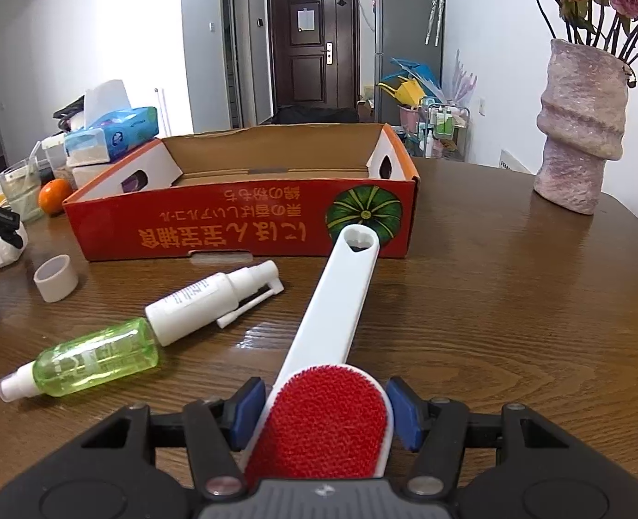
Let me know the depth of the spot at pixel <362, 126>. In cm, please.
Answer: 43.3 cm.
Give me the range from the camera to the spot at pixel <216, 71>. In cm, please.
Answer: 281.2 cm.
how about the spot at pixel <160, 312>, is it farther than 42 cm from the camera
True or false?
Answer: False.
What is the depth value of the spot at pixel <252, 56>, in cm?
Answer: 356.6 cm.
